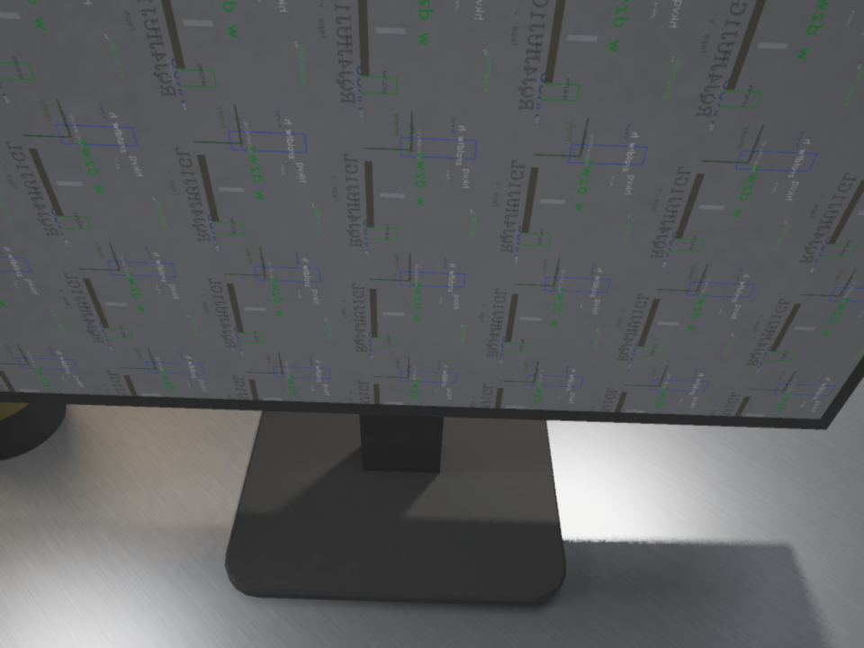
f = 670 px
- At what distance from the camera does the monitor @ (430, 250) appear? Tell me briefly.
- Somewhere near 33.2 cm.
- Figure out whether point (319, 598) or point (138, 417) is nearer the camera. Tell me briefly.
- Closer: point (319, 598)
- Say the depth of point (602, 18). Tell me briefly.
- Somewhere near 25.5 cm.
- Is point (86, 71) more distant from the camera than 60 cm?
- no
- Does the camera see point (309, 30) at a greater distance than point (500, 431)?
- no
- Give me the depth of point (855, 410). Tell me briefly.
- 54.9 cm, roughly.
